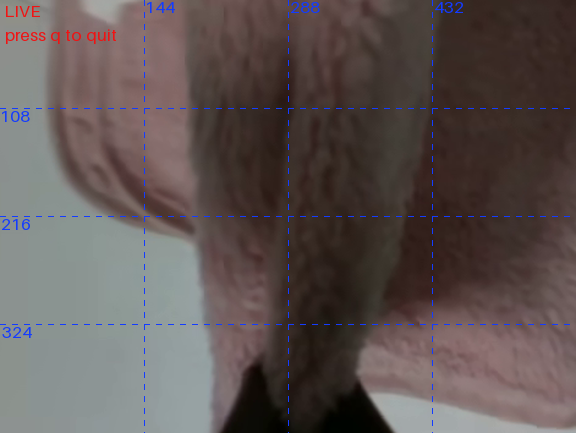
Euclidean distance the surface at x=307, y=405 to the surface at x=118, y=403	19.1 centimeters
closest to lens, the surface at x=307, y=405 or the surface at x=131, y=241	the surface at x=307, y=405
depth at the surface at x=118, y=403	27.0 centimeters
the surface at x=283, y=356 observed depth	10.0 centimeters
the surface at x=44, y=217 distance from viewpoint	24.9 centimeters
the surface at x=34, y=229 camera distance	25.2 centimeters
